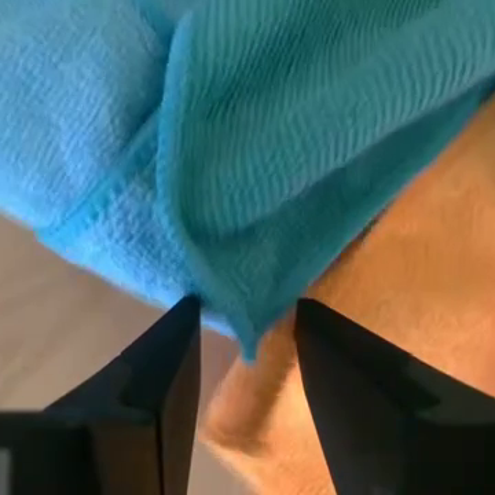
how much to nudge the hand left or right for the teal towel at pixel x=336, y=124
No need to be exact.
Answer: 2 cm to the right
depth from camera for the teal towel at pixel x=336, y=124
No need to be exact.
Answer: 9 cm
